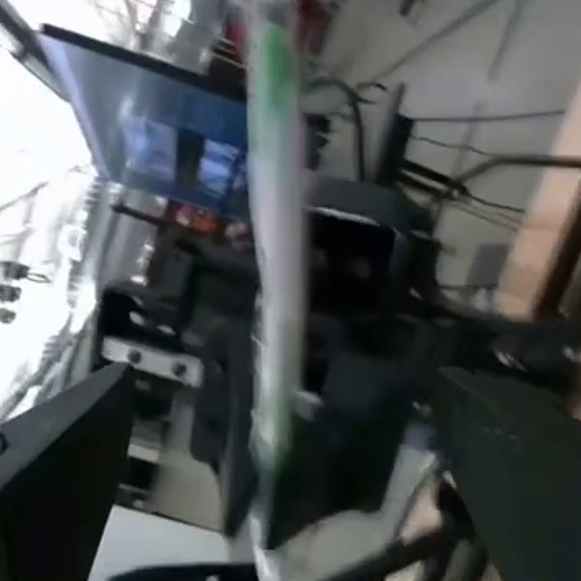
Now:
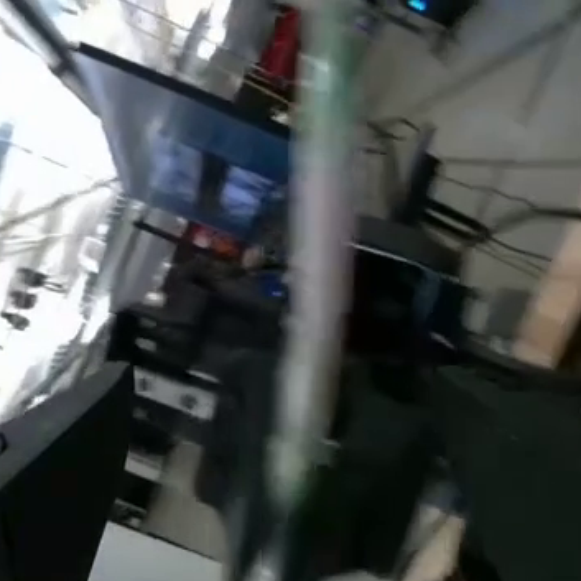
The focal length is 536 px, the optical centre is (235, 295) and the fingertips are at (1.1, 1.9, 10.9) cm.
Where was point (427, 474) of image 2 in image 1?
[408, 420]
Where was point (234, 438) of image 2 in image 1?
[222, 404]
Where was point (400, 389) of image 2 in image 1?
[379, 343]
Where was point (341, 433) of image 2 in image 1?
[320, 388]
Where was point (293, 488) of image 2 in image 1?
[274, 450]
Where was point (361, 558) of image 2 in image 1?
[344, 502]
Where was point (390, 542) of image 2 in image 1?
[377, 484]
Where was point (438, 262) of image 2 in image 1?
[408, 220]
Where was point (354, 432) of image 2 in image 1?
[331, 390]
